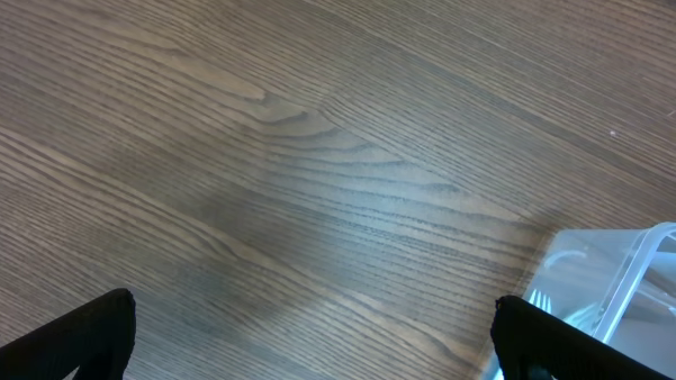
Laterally, the container near <614, 263> lies away from the gripper tips by 7.9 inches right.
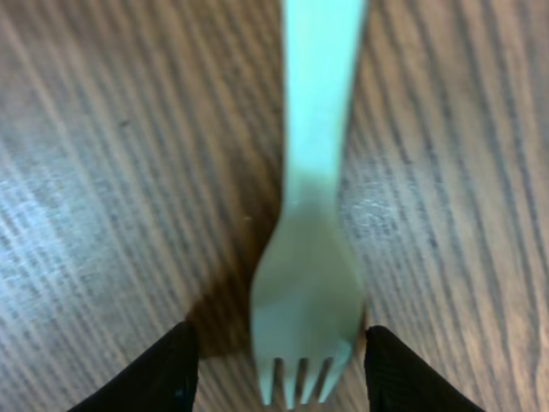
Laterally, the fork near <307, 298> lies away from the gripper tips by 0.3 inches right.
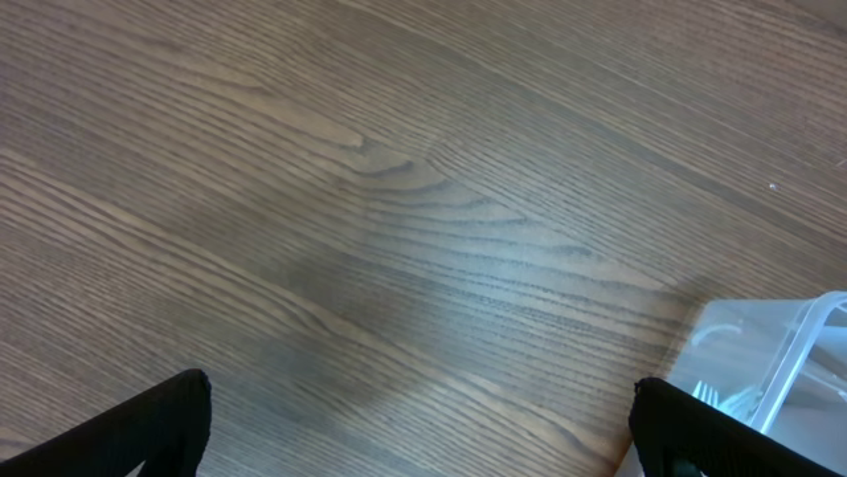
Laterally, the container near <760, 365> lies away from the gripper tips by 7.4 inches right.
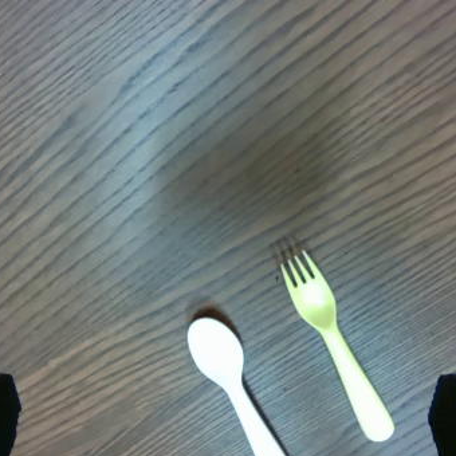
Laterally, the yellow utensil near <309, 289> lies away from the gripper tips by 2.3 inches right.
